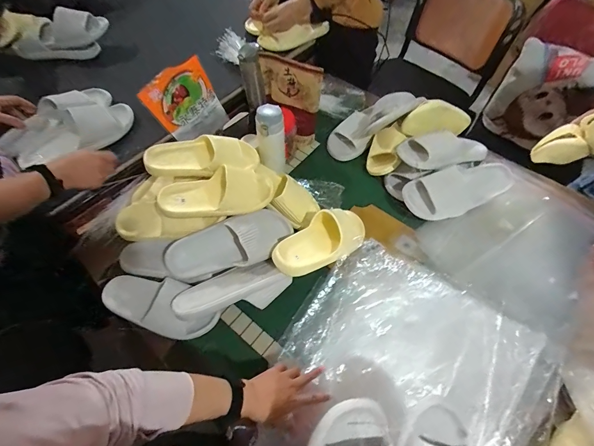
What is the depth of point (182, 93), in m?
0.820
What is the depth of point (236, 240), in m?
0.654
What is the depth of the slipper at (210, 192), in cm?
70.2
